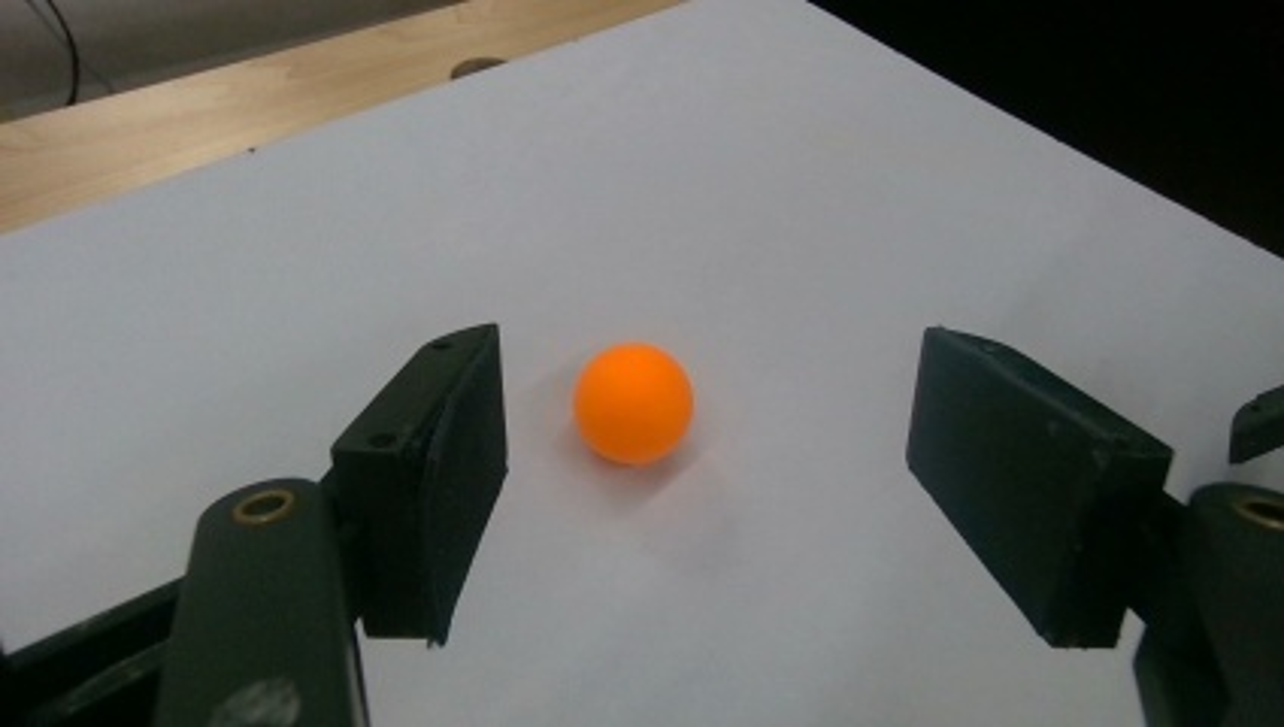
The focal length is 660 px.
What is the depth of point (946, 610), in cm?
21.6
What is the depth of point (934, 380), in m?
0.093
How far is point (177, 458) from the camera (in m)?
0.203
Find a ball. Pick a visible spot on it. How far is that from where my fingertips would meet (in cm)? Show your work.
Where the fingertips would meet: at (701, 401), depth ≈ 11.2 cm
Ball: at (634, 404), depth ≈ 20.6 cm
Forward = object depth − fingertip depth = 20.6 − 11.2 = 9.4 cm
Right of the fingertips ≈ -1.2 cm
Down from the fingertips ≈ 0.7 cm
Straight-line distance = √(forward² + right² + down²) = √(9.4² + (-1.2)² + 0.7²) = 9.5 cm
